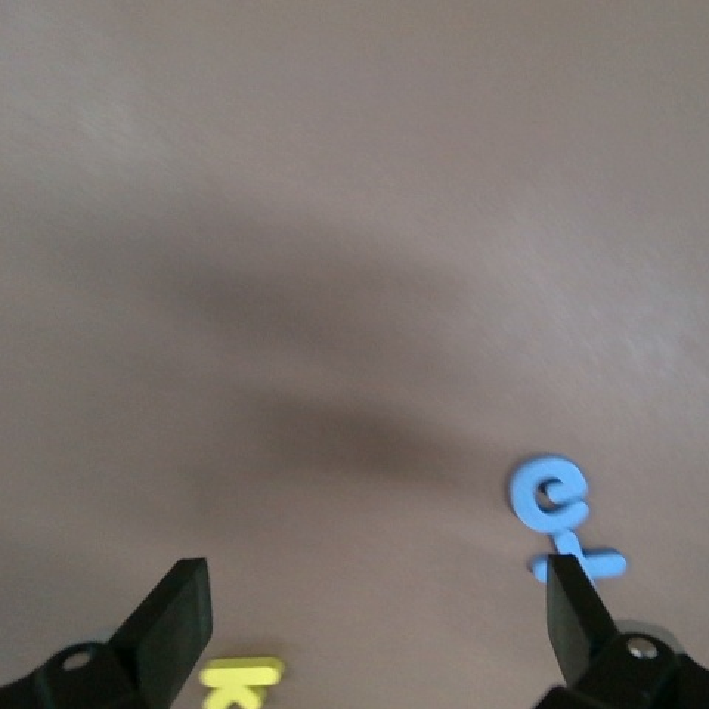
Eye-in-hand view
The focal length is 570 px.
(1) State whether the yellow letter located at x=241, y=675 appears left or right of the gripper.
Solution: Left
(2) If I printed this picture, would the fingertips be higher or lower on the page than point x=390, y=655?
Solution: Higher
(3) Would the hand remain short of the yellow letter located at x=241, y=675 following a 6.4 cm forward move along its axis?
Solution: Yes
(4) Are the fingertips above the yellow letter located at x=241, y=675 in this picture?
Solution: Yes
